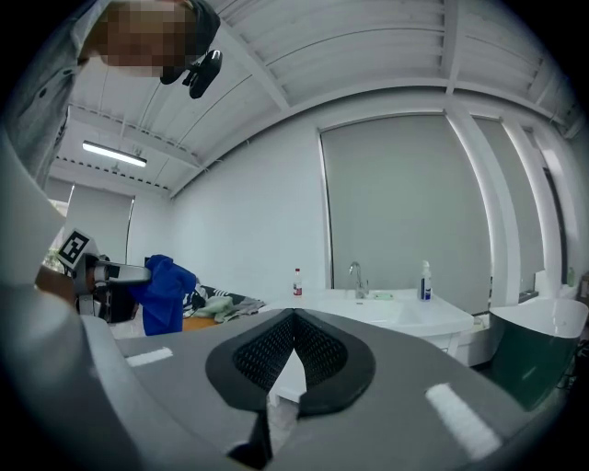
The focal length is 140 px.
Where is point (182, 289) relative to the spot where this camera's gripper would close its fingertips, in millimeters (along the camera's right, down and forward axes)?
(-190, 36, 94)

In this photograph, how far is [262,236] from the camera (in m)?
1.415

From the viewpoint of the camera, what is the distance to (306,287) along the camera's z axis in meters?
1.129

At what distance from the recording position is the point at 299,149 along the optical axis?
4.366ft

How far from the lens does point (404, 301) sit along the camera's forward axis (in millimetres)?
661

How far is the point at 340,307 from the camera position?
2.446 ft

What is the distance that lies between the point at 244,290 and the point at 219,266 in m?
0.559

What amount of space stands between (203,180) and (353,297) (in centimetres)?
298.9

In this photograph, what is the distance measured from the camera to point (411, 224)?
36.99 inches

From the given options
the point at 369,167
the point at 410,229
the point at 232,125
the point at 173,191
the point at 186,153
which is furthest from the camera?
the point at 173,191

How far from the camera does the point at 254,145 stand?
1690 mm

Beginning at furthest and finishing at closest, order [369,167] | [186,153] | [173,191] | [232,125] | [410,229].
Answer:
[173,191] > [186,153] > [232,125] > [369,167] > [410,229]

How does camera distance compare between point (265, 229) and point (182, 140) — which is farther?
point (182, 140)

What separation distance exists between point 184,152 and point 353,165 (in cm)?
269.3

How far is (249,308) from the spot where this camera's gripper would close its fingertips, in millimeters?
1229

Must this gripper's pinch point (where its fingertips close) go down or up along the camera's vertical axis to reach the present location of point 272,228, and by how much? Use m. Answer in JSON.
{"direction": "up", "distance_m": 0.158}

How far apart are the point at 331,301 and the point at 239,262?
1.127m

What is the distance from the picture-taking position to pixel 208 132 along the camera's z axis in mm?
1579

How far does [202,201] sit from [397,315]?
9.562 feet

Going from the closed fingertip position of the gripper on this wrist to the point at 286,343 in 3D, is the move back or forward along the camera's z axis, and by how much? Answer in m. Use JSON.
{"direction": "back", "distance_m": 0.019}

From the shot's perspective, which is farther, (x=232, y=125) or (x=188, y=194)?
(x=188, y=194)

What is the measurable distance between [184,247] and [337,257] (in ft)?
9.359

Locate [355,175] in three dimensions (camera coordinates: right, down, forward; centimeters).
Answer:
(58.9, -61.0, 119.4)

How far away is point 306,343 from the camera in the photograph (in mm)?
84

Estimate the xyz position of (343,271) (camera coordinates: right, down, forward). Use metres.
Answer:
(0.439, 0.288, 1.169)

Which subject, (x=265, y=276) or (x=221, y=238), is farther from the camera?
(x=221, y=238)

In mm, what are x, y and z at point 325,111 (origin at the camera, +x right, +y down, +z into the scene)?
(357, -1445, 1231)
